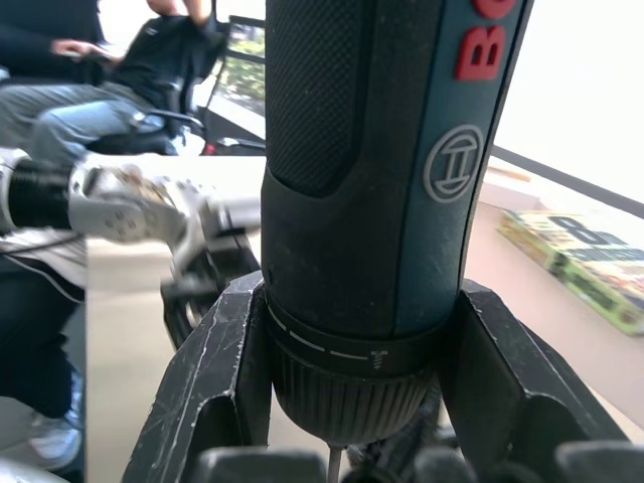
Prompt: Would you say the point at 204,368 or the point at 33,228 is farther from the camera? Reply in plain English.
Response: Farther: the point at 33,228

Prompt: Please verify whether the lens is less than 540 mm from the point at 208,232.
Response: Yep

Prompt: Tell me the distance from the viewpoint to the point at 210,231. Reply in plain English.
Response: Somewhere near 289 mm.

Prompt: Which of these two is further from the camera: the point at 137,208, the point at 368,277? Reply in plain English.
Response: The point at 137,208 is the more distant one.

